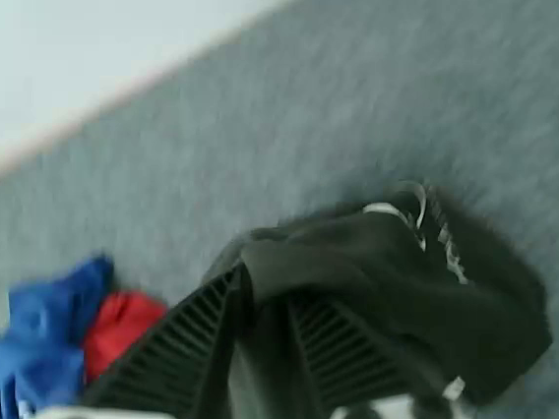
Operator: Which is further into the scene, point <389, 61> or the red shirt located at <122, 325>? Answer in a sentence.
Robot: Point <389, 61> is more distant.
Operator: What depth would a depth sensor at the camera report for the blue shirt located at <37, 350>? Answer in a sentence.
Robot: It's roughly 30.2 cm from the lens.
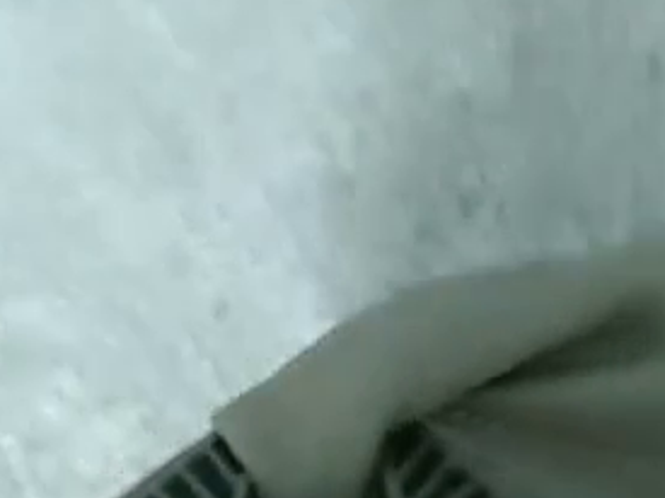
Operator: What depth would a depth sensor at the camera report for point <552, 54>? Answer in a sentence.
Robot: It's roughly 28.0 cm from the lens.
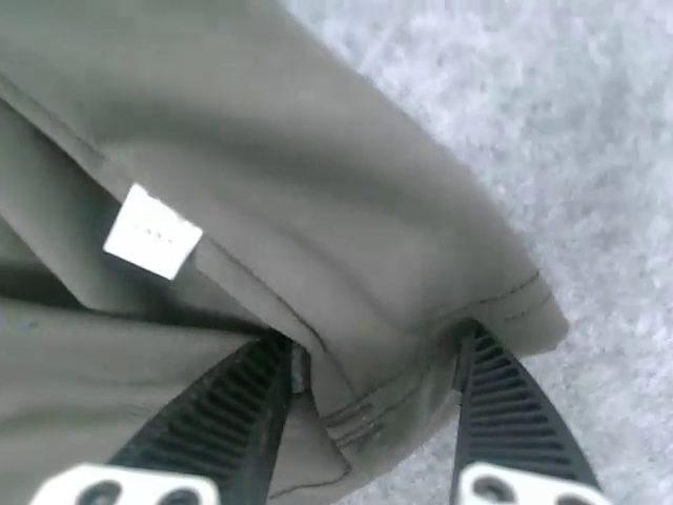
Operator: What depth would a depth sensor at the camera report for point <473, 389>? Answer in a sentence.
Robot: It's roughly 10.0 cm from the lens.
